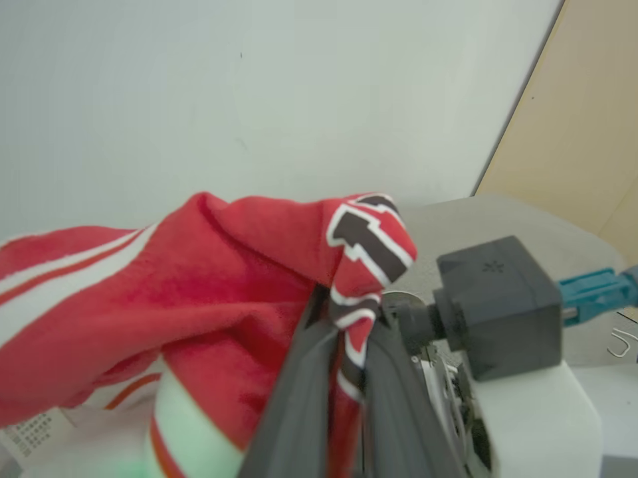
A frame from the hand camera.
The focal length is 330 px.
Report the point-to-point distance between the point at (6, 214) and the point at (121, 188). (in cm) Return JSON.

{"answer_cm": 16.1}

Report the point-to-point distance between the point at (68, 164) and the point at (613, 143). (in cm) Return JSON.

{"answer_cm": 134.8}

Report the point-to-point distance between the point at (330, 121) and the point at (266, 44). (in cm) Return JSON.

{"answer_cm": 24.6}

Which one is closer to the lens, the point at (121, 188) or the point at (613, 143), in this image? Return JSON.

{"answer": "point at (121, 188)"}

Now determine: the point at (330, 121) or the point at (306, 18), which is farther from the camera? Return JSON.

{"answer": "point at (330, 121)"}

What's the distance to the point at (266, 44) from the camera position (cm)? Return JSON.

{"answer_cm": 63.1}

